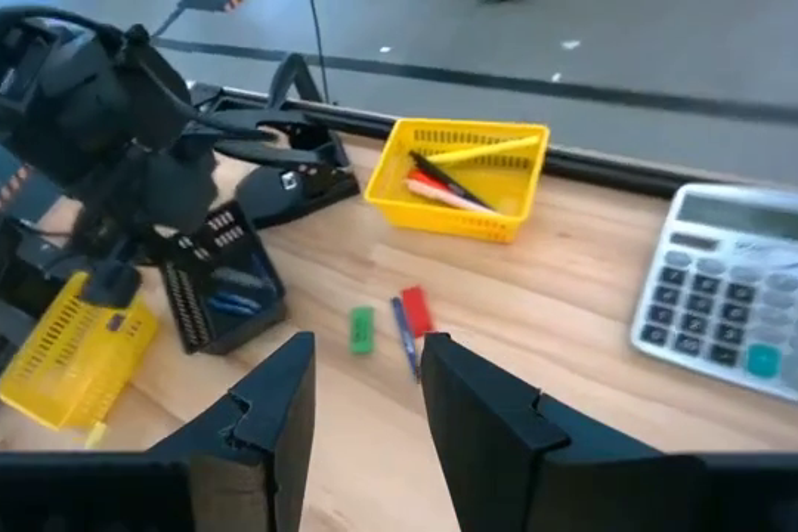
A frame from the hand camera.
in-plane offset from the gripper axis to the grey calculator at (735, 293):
0.296 meters to the right, 0.087 meters down
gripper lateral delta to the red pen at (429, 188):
0.095 meters to the right
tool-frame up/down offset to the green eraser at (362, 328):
0.159 meters down
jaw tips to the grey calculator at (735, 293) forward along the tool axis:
0.234 meters
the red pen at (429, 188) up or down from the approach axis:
down
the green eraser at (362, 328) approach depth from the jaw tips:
0.314 meters
